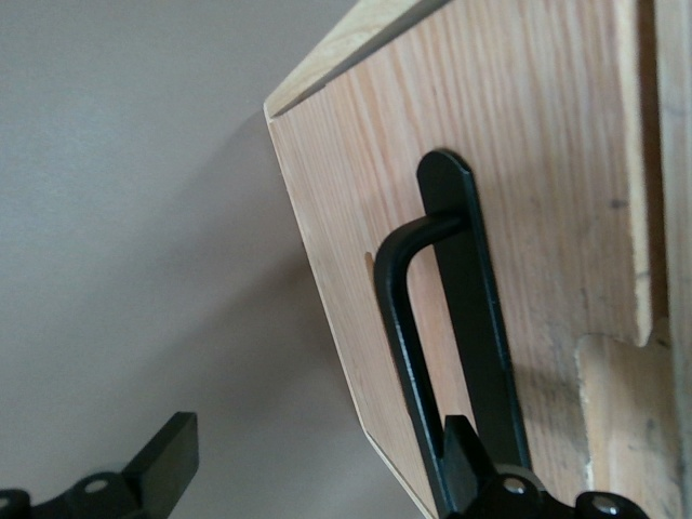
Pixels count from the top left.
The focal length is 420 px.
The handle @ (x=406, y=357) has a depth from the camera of 14.1 cm.
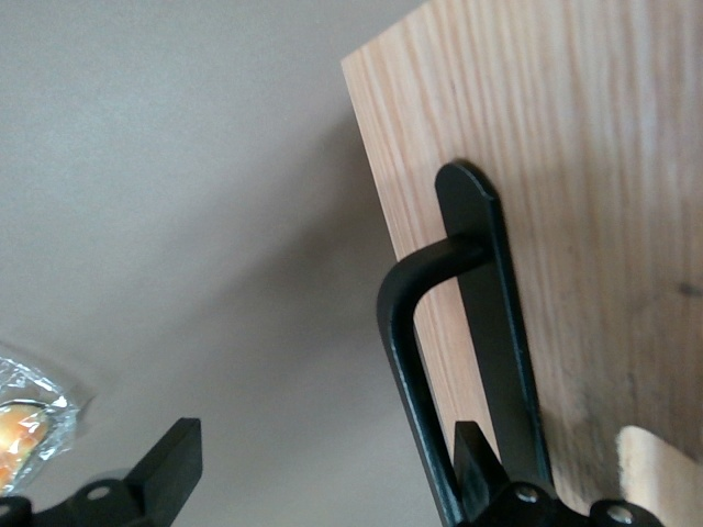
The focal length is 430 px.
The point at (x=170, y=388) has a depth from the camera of 35.0 cm.
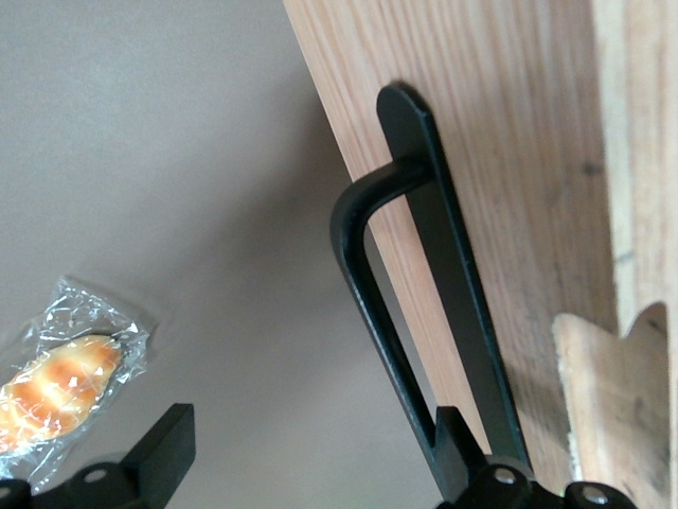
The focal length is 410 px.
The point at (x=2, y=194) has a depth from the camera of 28.3 cm.
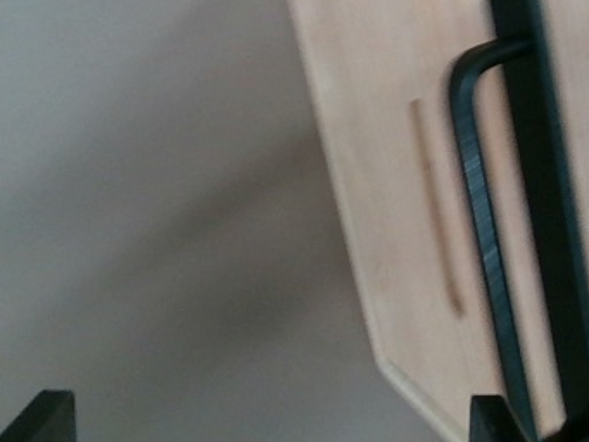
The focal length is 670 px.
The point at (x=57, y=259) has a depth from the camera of 43.7 cm.
